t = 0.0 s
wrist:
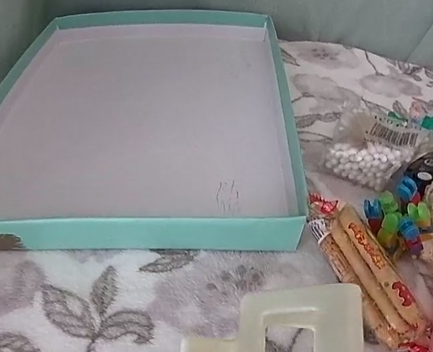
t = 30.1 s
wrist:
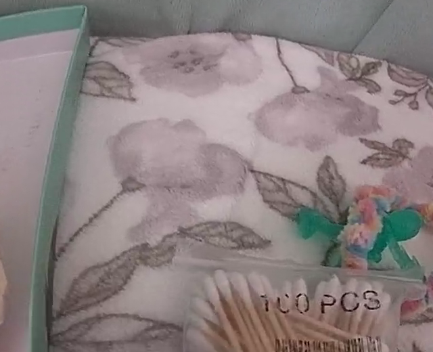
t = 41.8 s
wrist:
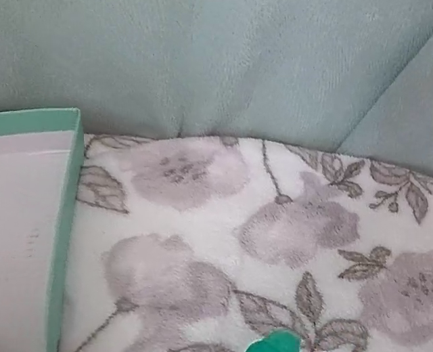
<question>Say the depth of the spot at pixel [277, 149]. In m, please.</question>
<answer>roughly 0.266 m</answer>
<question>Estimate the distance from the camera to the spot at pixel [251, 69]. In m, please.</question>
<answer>roughly 0.230 m</answer>
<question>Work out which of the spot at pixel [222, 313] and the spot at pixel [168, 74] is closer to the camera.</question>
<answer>the spot at pixel [222, 313]</answer>
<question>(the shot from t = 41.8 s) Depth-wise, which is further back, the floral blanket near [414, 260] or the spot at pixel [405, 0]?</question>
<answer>the floral blanket near [414, 260]</answer>
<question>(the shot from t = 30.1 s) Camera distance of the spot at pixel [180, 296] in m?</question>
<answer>roughly 0.150 m</answer>
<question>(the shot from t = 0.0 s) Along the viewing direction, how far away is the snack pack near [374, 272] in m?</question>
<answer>roughly 0.187 m</answer>
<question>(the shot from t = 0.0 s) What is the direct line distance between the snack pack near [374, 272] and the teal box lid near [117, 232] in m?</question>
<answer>roughly 0.134 m</answer>
